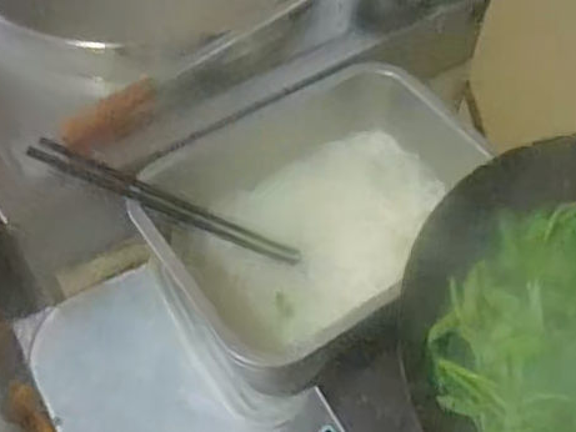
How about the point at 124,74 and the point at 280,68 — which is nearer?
the point at 280,68

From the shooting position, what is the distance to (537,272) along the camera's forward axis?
2.018 feet

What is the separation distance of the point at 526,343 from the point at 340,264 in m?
0.253

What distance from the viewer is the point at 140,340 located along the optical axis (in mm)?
803

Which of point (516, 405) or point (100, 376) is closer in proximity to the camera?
point (516, 405)

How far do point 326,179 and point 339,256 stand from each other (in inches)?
3.91

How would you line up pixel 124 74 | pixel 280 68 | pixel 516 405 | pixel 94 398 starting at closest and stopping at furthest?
pixel 516 405
pixel 94 398
pixel 280 68
pixel 124 74

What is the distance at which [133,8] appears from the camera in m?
1.041

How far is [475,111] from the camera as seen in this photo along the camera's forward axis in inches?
41.70

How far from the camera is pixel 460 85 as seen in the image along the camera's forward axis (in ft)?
3.671

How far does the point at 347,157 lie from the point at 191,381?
30.9cm

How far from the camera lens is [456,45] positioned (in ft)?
3.669

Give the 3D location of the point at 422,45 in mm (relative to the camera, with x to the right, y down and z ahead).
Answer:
(201, -254, 1109)

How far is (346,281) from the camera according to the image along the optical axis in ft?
2.588

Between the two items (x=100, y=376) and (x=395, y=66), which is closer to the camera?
(x=100, y=376)

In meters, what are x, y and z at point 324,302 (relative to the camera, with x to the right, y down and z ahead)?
(0.038, 0.090, 0.774)

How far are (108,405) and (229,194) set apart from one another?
0.843 ft

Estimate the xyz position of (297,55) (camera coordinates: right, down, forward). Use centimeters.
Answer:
(1.1, -18.2, 84.3)

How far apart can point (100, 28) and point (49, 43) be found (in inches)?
4.72

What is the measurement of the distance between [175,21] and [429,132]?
435 mm

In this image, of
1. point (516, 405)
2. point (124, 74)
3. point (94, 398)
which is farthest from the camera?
point (124, 74)

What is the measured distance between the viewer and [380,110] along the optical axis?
85.8 centimetres

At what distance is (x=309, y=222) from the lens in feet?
2.687
